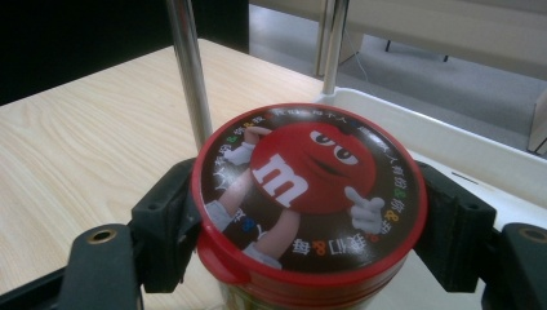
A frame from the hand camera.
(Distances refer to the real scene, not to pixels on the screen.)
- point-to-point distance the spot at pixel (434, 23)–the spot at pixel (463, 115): 0.56 m
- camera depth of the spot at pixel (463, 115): 1.67 m
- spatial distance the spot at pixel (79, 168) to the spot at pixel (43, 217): 0.07 m
